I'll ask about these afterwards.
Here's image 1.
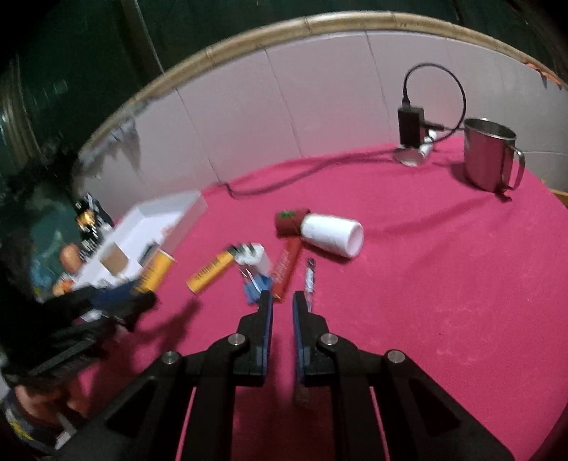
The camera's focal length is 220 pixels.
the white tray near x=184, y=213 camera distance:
13 inches
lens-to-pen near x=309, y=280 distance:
8 inches
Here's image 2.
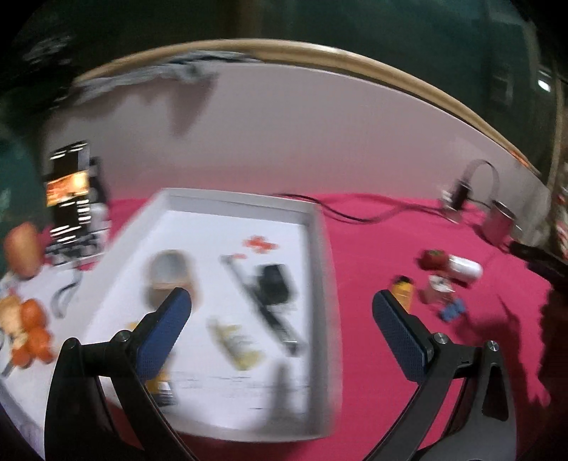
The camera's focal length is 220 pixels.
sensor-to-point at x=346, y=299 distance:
9 inches
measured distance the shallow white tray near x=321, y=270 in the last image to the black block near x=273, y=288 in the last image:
2 inches
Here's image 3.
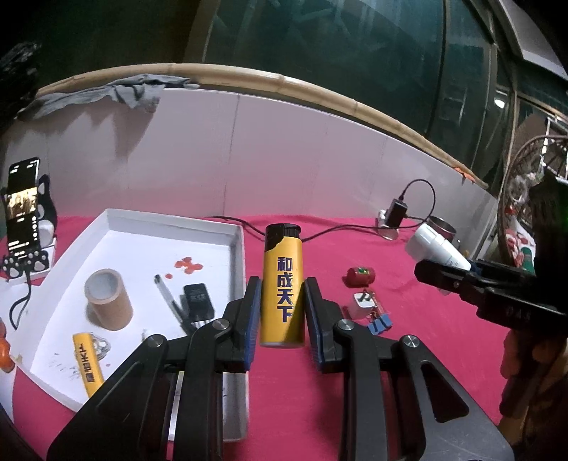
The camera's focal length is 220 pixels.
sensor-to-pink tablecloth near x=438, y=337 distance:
10 inches
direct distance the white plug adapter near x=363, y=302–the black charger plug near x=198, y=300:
8 inches
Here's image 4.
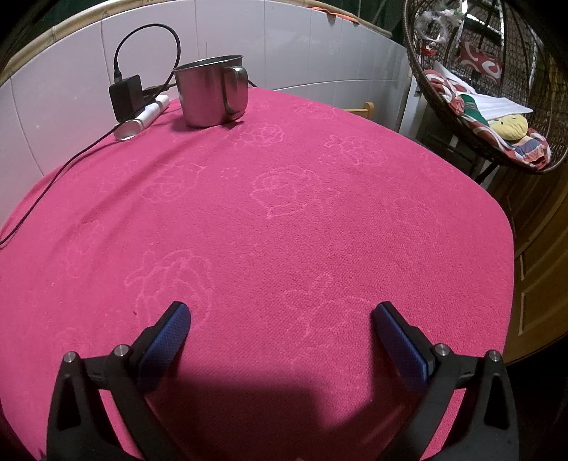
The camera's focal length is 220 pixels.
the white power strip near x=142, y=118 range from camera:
10 inches
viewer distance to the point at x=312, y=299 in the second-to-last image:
4 inches
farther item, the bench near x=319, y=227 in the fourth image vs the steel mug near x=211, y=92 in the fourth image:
the steel mug
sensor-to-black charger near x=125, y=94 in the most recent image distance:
8 inches
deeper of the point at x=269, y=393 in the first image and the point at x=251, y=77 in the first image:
the point at x=251, y=77 in the first image
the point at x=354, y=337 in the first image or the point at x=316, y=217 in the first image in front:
the point at x=354, y=337 in the first image
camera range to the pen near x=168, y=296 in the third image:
9 inches
